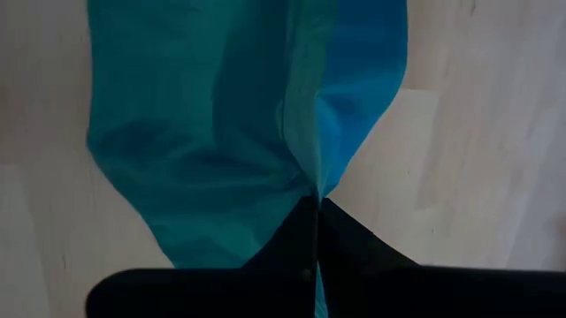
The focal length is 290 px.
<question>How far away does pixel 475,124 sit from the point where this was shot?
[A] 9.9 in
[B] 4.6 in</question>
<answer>A</answer>
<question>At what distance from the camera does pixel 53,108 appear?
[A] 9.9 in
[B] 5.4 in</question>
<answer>B</answer>
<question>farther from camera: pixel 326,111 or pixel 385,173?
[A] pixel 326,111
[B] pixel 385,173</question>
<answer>B</answer>
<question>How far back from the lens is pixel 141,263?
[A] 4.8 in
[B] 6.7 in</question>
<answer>B</answer>
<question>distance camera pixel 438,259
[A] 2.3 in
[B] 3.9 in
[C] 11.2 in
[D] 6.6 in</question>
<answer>C</answer>
